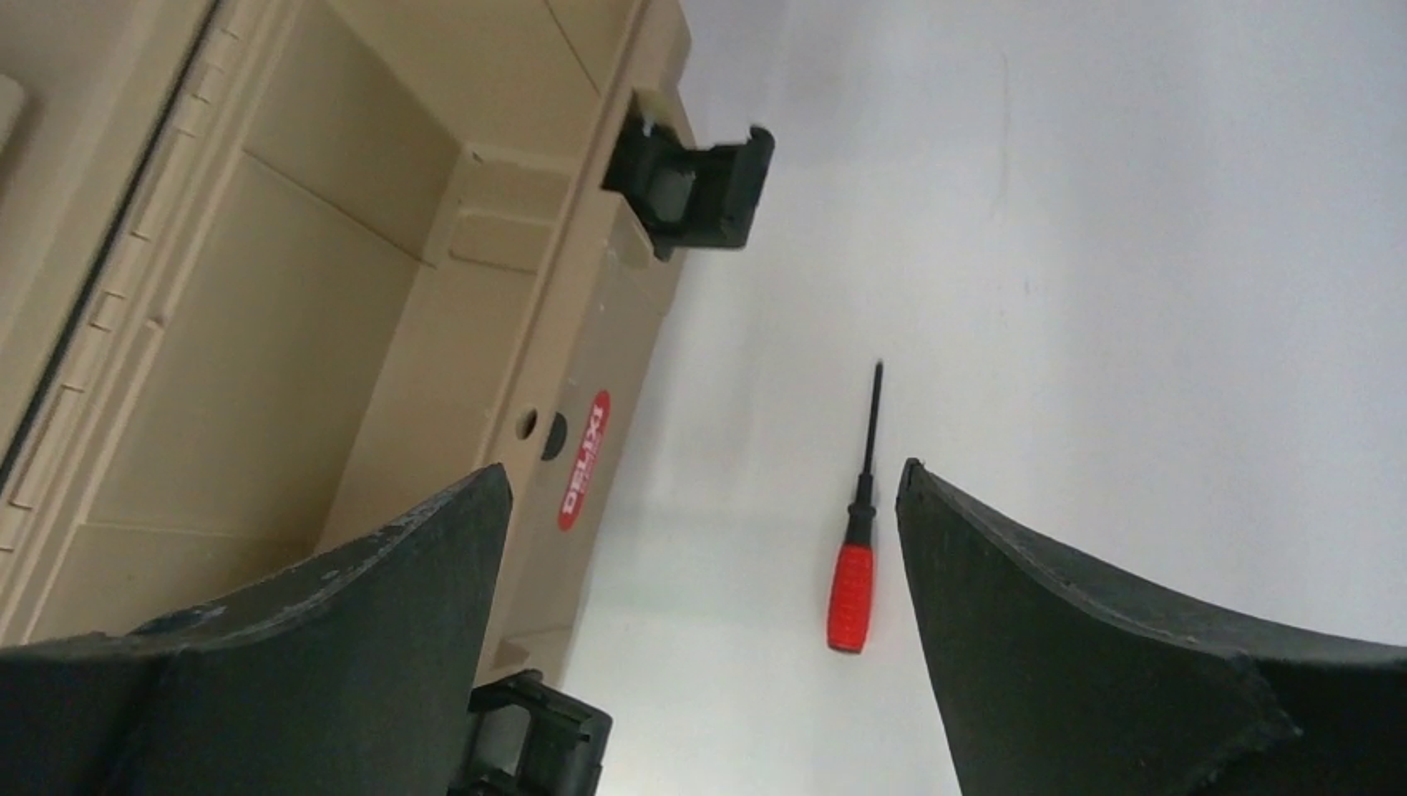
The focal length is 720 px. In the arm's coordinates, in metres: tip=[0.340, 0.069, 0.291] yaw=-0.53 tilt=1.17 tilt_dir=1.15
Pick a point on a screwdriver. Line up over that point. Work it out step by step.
Screwdriver: at (855, 546)
Going straight down, the gripper lands at: (825, 548)
Gap right in the picture ≈ 0.017 m
Gap up in the picture ≈ 0.000 m
Picture right, in the arm's axes = (cos(yaw), sin(yaw)) = (cos(-0.53), sin(-0.53)) = (0.863, -0.506)
Picture up, in the arm's axes = (-sin(yaw), cos(yaw)) = (0.506, 0.863)
Move = gap right × picture right + gap up × picture up = 0.017 × (0.863, -0.506) + 0.000 × (0.506, 0.863) = (0.015, -0.009) m
Target = tip + move = (0.340, 0.069) + (0.015, -0.009) = (0.355, 0.060) m
Length of the move = √(0.015² + (-0.009)²) = 0.017 m
Already lined up (within 0.02 m)? 0.017 < 0.02, so yes
